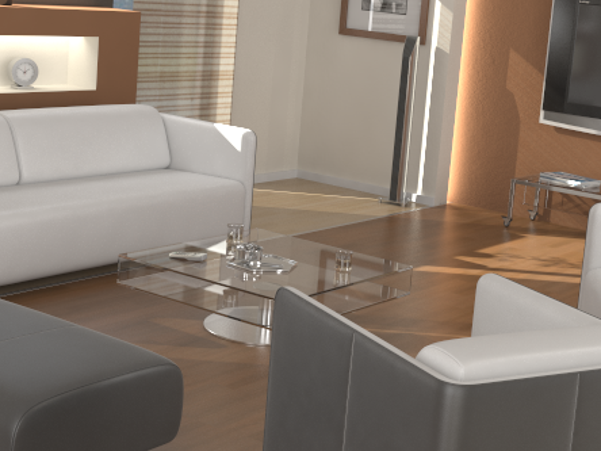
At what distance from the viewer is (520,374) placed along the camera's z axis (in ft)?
9.38

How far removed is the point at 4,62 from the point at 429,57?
287 cm

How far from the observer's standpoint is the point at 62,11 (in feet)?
22.7

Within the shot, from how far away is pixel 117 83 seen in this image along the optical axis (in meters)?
7.34

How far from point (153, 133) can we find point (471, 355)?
427 cm

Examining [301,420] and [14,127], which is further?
[14,127]

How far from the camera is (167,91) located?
25.6 feet

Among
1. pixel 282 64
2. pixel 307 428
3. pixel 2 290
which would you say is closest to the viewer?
pixel 307 428

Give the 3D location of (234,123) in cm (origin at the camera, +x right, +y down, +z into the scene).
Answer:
(-45, -71, 842)

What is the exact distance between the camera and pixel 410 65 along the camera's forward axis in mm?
8088

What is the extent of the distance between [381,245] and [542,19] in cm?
211

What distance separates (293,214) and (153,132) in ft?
4.14

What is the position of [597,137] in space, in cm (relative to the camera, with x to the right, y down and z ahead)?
(197, -58, 780)

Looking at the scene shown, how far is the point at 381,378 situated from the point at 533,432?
395 millimetres

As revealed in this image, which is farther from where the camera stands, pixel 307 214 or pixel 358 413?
pixel 307 214

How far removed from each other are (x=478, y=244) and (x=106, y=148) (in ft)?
7.53

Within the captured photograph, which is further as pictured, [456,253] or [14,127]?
[456,253]

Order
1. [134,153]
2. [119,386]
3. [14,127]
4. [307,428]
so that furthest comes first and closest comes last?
[134,153] > [14,127] > [119,386] > [307,428]

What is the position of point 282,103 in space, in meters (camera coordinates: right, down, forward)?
(-0.13, -0.89, 8.79)

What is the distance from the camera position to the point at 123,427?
3.66 metres

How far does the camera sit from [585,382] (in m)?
2.89

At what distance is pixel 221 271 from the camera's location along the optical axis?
499 cm

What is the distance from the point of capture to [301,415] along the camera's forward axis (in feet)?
11.0
